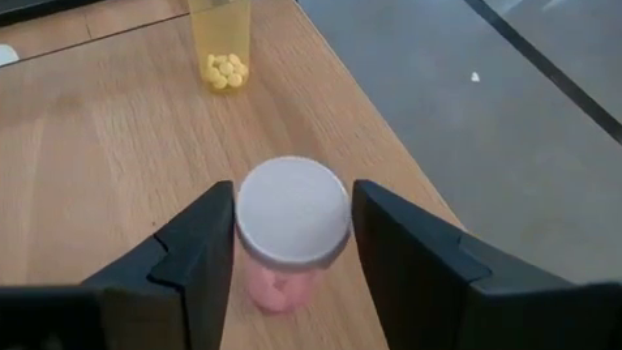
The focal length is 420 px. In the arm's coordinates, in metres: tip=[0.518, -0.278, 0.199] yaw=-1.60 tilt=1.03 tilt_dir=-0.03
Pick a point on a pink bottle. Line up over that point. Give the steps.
Pink bottle: at (288, 235)
Where the gripper would land: (301, 196)
Error right in the image ≈ -0.005 m
Error up in the image ≈ -0.015 m
Image right, in the arm's axes = (cos(yaw), sin(yaw)) = (cos(-1.60), sin(-1.60)) = (-0.029, -1.000)
Image up, in the arm's axes = (-sin(yaw), cos(yaw)) = (1.000, -0.029)
Move = error right · image right + error up · image up = -0.005 · (-0.029, -1.000) + (-0.015) · (1.000, -0.029) = (-0.015, 0.005) m
Target = tip + move = (0.518, -0.278) + (-0.015, 0.005) = (0.503, -0.273) m
Distance to move = √((-0.015)² + 0.005²) = 0.016 m
Lined up before moving (within 0.02 m)? 0.016 < 0.02, so yes
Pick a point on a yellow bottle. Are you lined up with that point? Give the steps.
Yellow bottle: at (217, 13)
Where the gripper would land: (301, 196)
Error right in the image ≈ -0.027 m
Error up in the image ≈ 0.078 m
Image right, in the arm's axes = (cos(yaw), sin(yaw)) = (cos(-1.60), sin(-1.60)) = (-0.029, -1.000)
Image up, in the arm's axes = (-sin(yaw), cos(yaw)) = (1.000, -0.029)
Move = error right · image right + error up · image up = -0.027 · (-0.029, -1.000) + 0.078 · (1.000, -0.029) = (0.079, 0.025) m
Target = tip + move = (0.518, -0.278) + (0.079, 0.025) = (0.597, -0.253) m
Distance to move = √(0.079² + 0.025²) = 0.083 m
Lined up (within 0.02 m)? 0.083 ≥ 0.02, so no
